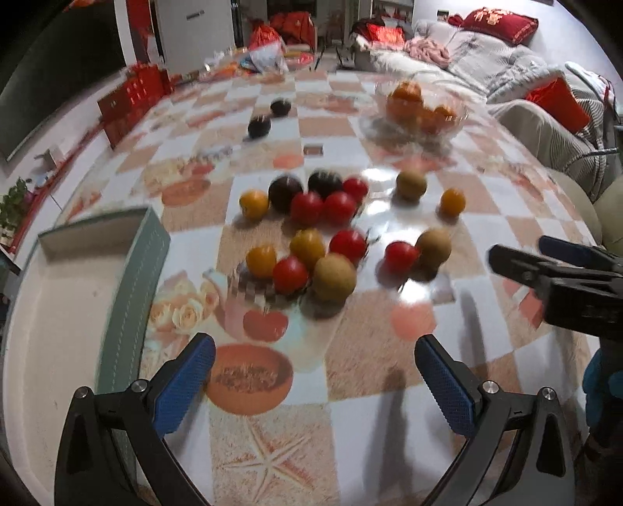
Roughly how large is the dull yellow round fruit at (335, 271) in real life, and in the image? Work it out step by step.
Physical size ~ 2.6 cm
Edge pixels: (331, 301), (338, 254)
Size in the image = sqrt((338 - 331)**2 + (301 - 254)**2) = 48 px
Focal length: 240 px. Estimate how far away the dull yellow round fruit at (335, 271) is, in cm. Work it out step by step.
Depth = focal length * physical size / size in the image = 240 * 2.6 / 48 = 13.0 cm
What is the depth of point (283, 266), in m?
0.134
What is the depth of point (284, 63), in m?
0.675
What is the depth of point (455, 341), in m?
0.125
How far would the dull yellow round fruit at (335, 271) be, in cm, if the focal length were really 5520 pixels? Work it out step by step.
Depth = focal length * physical size / size in the image = 5520 * 2.6 / 48 = 299.0 cm
